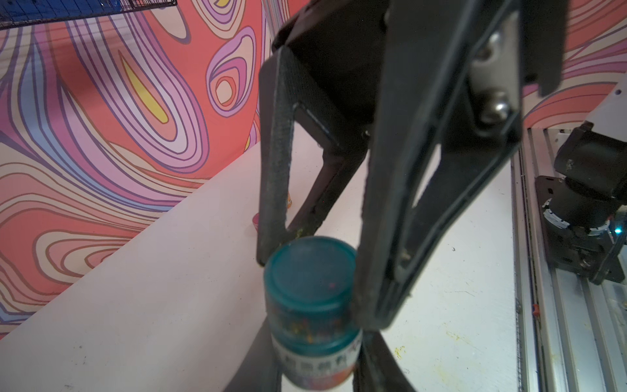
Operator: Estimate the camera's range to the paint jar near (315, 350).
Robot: around 0.061 meters
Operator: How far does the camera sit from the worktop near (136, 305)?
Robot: around 0.377 meters
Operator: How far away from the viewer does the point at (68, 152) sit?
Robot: around 0.416 meters
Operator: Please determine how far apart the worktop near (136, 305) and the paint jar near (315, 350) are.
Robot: around 0.463 meters
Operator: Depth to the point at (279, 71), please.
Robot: around 0.085 meters
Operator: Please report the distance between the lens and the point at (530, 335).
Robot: around 0.261 meters
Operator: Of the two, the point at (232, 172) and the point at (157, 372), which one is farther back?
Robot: the point at (232, 172)
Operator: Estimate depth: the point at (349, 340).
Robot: around 0.063 meters
